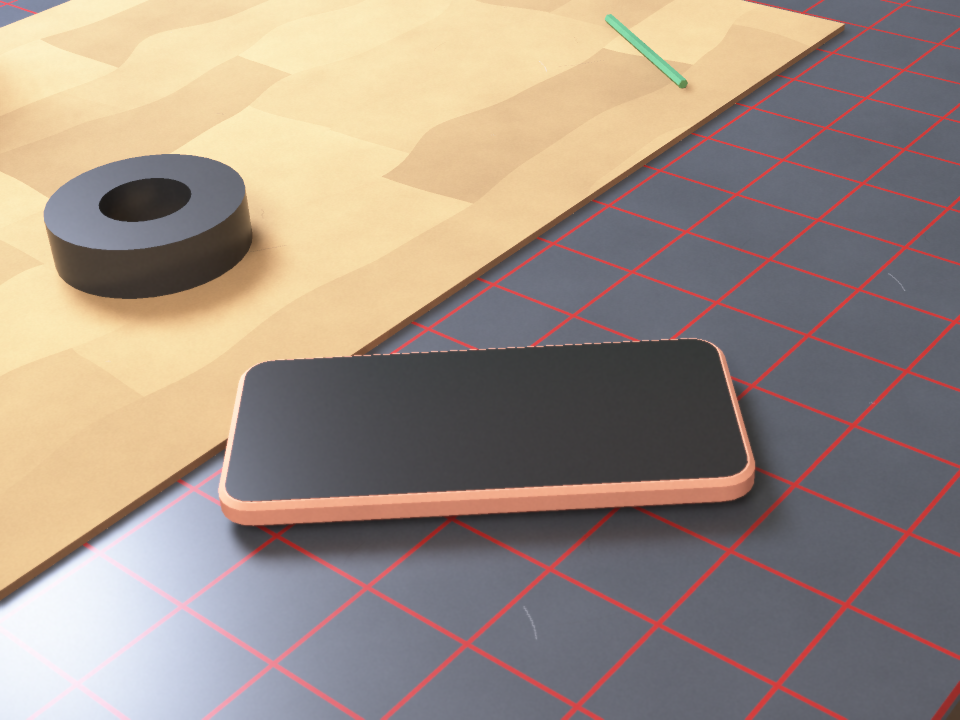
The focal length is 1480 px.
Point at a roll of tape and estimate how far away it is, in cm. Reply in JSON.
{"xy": [152, 245], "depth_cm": 49.0}
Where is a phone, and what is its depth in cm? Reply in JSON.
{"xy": [484, 433], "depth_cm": 41.5}
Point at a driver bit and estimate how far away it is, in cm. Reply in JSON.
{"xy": [646, 51], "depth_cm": 64.1}
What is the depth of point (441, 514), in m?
0.397
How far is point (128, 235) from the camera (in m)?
0.496
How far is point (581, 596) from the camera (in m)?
0.376
